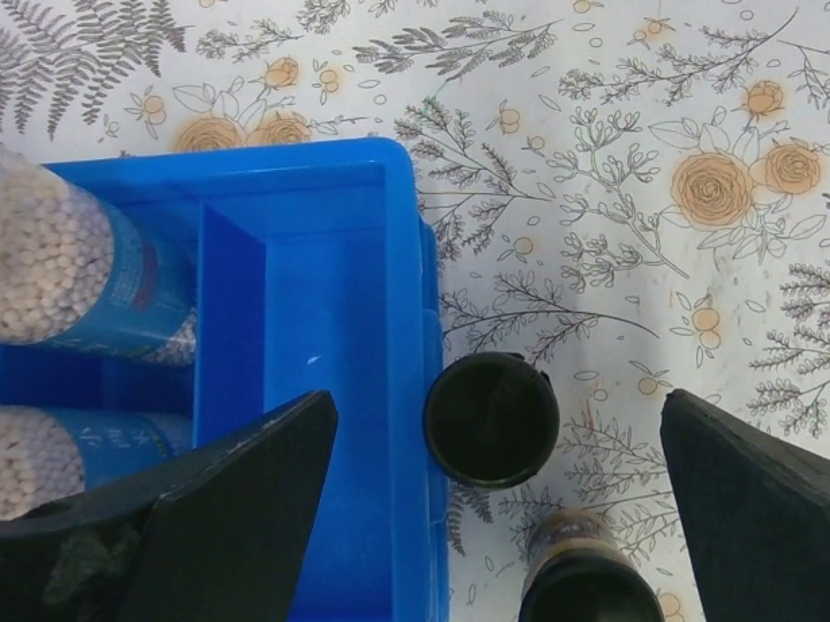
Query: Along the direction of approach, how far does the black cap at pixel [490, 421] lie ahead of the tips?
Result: About 0.7 cm
